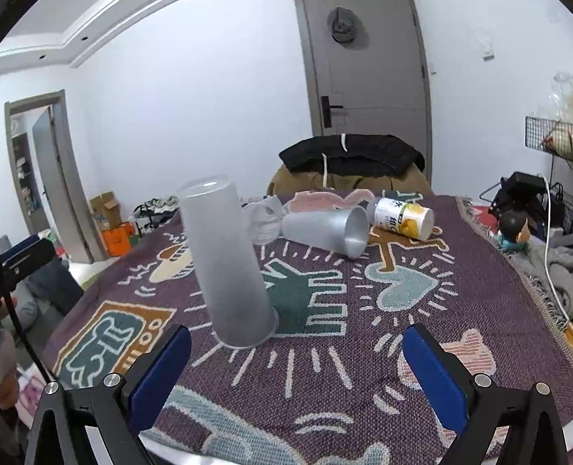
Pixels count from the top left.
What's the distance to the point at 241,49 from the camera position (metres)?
I'd estimate 1.514 metres.

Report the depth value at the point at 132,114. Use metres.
Maybe 1.815 metres.

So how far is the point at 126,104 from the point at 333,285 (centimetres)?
Roughly 246.1 centimetres in a straight line.

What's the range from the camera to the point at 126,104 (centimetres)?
The depth is 177.8 centimetres.

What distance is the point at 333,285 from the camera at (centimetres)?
Maybe 35.5 centimetres.

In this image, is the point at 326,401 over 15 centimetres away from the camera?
yes

